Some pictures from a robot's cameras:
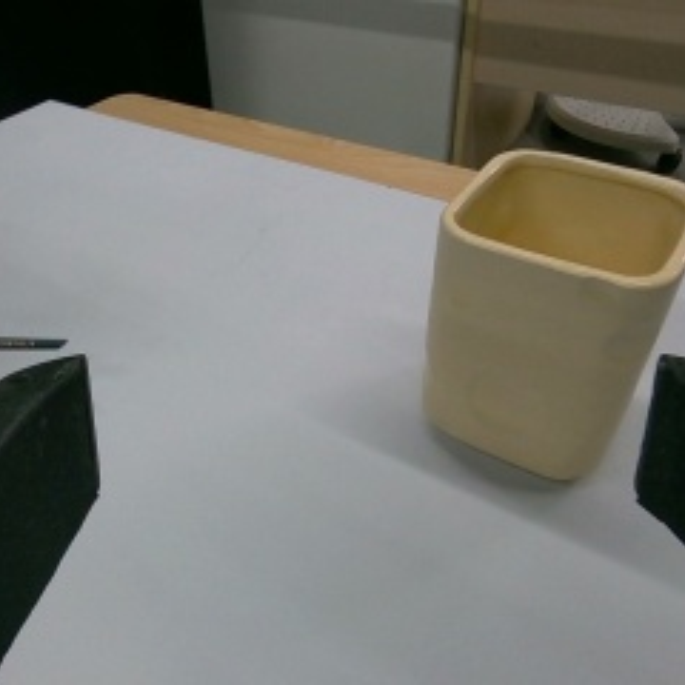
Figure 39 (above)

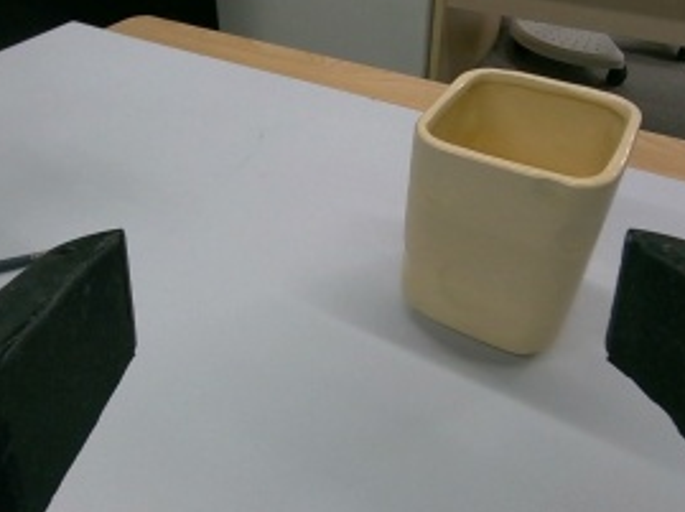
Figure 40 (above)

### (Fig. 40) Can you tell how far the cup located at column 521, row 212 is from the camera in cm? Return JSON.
{"answer_cm": 21.4}

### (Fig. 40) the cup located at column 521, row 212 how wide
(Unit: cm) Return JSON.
{"answer_cm": 7.7}

